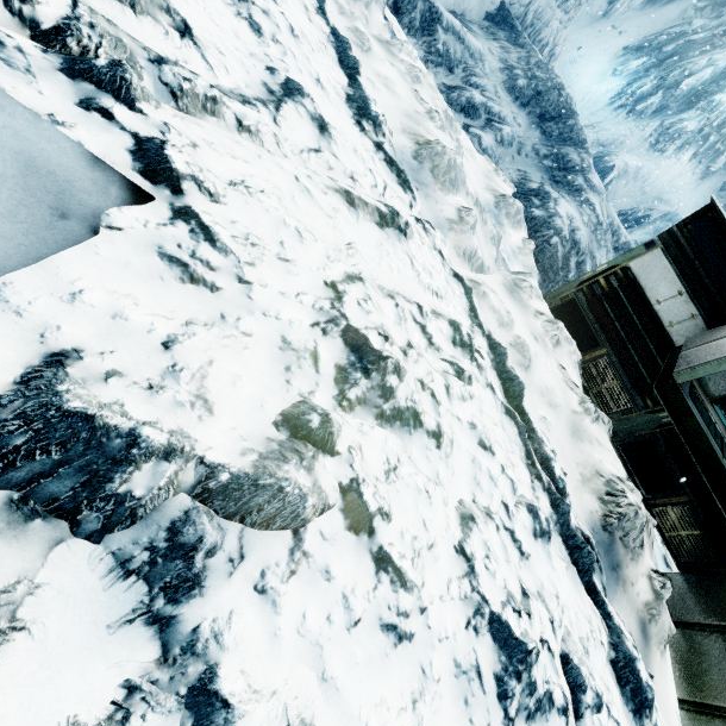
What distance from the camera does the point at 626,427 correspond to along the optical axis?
29.3 feet

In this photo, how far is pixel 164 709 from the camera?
52.5 inches

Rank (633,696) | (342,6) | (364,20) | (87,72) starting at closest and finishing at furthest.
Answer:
1. (87,72)
2. (633,696)
3. (342,6)
4. (364,20)

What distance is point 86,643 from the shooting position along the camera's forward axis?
1295 millimetres

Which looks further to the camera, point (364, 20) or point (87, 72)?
point (364, 20)

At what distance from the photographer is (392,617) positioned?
7.03 ft

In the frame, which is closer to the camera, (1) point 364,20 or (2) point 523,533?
(2) point 523,533

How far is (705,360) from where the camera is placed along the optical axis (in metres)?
5.32

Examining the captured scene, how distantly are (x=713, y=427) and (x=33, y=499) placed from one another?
7819 millimetres

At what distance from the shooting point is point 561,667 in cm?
339

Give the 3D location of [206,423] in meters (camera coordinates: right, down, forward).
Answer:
(-0.73, 0.28, 1.78)

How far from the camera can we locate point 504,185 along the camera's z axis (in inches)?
500

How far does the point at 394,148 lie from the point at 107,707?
7637 millimetres

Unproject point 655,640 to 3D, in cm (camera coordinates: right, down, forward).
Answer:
(453, 431, 600)

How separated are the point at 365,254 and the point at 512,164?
12460 mm

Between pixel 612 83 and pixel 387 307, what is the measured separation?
34.2 m

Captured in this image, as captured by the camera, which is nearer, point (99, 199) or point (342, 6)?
point (99, 199)

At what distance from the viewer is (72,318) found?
1582mm

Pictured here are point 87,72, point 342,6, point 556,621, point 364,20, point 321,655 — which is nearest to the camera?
point 321,655

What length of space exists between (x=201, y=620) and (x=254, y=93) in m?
4.40

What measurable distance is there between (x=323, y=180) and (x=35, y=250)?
10.3 ft

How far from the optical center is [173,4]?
127 inches

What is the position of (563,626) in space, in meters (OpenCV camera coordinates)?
(1.97, 2.59, 3.79)
